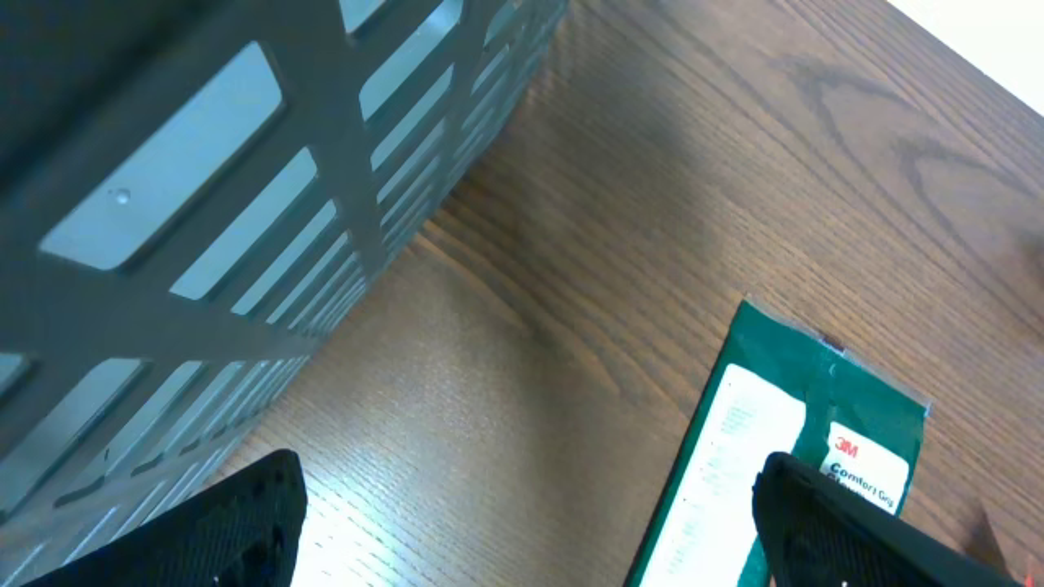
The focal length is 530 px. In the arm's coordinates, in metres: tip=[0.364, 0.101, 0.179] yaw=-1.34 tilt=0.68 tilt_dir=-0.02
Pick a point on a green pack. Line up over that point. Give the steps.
Green pack: at (791, 400)
Going straight down, the gripper lands at: (452, 429)
Offset right in the picture ~ 0.193 m
Offset up in the picture ~ 0.015 m
Picture right, in the arm's axes = (cos(yaw), sin(yaw)) = (cos(-1.34), sin(-1.34)) = (0.229, -0.973)
Picture up, in the arm's axes = (-sin(yaw), cos(yaw)) = (0.973, 0.229)
Move = offset right * picture right + offset up * picture up = 0.193 * (0.229, -0.973) + 0.015 * (0.973, 0.229) = (0.059, -0.184) m
New position = tip + move = (0.364, 0.101) + (0.059, -0.184) = (0.423, -0.083) m
Length of the move = sqrt(0.059**2 + (-0.184)**2) = 0.193 m
Already lined up (within 0.02 m)? 0.193 >= 0.02, so no
